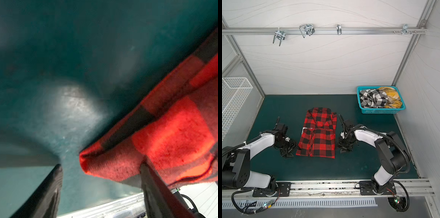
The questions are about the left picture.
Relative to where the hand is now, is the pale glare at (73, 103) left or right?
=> left
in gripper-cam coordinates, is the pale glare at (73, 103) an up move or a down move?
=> Up, toward the pale glare at (73, 103).
